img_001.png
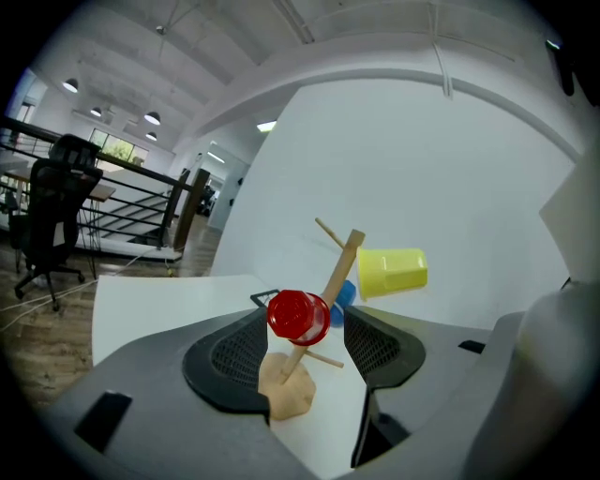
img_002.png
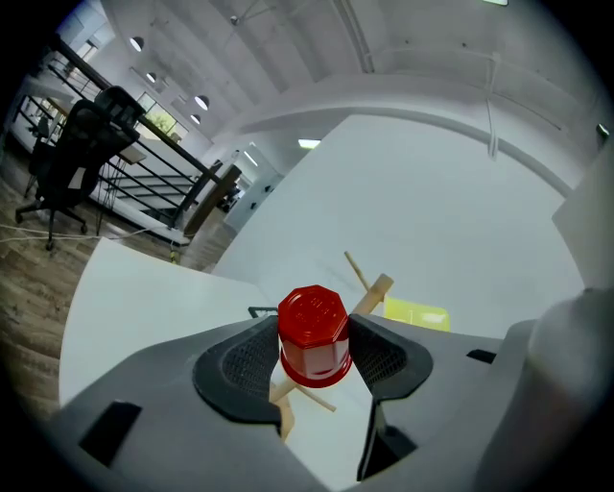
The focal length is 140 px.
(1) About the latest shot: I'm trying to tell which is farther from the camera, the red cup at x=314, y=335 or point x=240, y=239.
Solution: point x=240, y=239
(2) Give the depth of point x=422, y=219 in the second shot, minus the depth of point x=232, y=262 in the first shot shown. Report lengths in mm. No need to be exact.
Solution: -345 millimeters
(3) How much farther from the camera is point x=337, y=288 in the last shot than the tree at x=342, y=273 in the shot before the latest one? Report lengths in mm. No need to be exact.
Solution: 316 millimeters
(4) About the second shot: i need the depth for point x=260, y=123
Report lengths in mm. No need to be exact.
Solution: 1937 millimeters
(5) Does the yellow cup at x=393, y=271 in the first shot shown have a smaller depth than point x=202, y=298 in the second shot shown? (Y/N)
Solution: Y
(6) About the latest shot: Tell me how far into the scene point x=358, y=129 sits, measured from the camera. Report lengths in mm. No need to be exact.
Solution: 824 millimeters
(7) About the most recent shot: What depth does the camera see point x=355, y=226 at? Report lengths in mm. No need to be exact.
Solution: 571 millimeters
